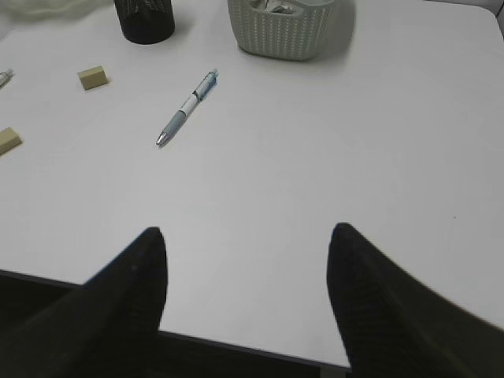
Suppose a camera move to centre the tan eraser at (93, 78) is too large. Which side of centre will the tan eraser end up on, left or right?
=> right
If the tan eraser had to be moved to sit on the centre marker, should it go right or left?
=> right
